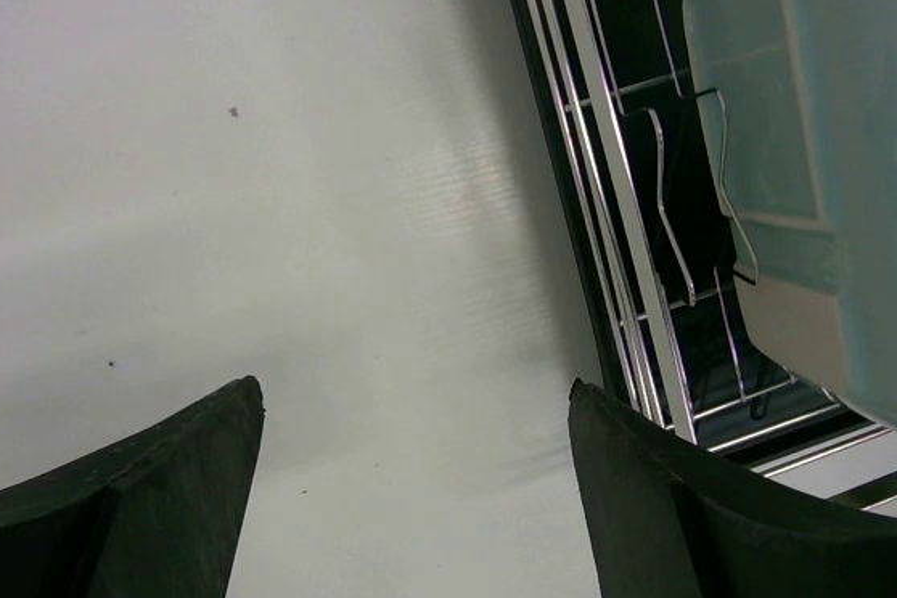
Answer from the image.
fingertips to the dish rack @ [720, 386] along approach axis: 4 in
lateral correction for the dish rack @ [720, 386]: Right
